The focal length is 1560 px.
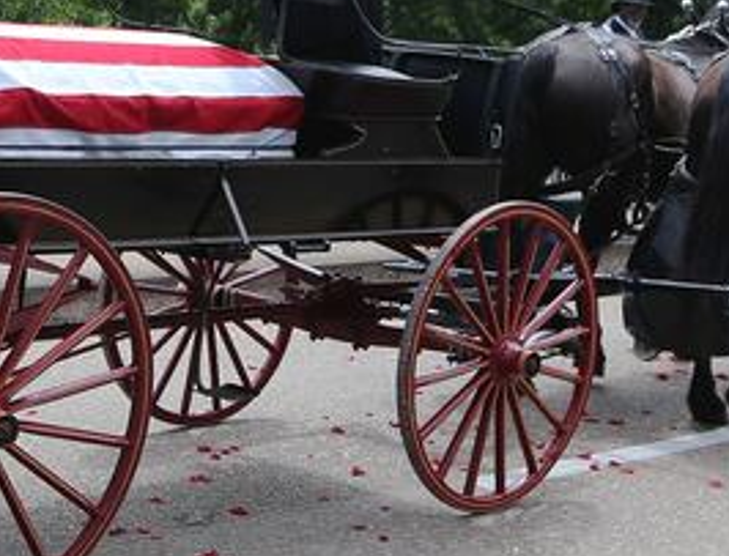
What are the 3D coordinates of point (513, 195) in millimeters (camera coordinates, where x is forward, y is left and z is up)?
(7091, -667, 372)

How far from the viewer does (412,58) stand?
5970mm

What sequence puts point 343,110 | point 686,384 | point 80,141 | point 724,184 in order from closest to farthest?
point 80,141 → point 343,110 → point 724,184 → point 686,384

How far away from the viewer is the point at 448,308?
568 cm

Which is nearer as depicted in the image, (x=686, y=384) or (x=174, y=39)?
(x=174, y=39)

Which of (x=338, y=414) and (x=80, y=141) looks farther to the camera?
(x=338, y=414)

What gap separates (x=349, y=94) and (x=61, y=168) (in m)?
1.24

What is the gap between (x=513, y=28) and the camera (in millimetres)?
22426

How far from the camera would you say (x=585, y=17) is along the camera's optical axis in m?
22.0

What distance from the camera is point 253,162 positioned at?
4698 millimetres

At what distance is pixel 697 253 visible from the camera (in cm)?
670

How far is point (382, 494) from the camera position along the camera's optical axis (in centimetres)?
562

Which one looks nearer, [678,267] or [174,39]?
[174,39]

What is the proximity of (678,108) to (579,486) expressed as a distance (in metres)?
2.44

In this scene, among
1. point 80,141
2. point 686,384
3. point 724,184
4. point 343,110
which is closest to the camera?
point 80,141

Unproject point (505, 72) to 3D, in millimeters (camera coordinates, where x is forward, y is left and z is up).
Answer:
(6671, -597, 875)

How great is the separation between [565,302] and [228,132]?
1.53 metres

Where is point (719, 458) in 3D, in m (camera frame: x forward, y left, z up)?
(6.43, -1.41, -0.72)

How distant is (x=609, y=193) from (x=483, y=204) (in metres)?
2.32

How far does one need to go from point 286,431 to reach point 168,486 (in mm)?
990

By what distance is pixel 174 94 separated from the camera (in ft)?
14.9

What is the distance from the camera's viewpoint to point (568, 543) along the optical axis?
5166mm

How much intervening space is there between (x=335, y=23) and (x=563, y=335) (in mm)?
1368
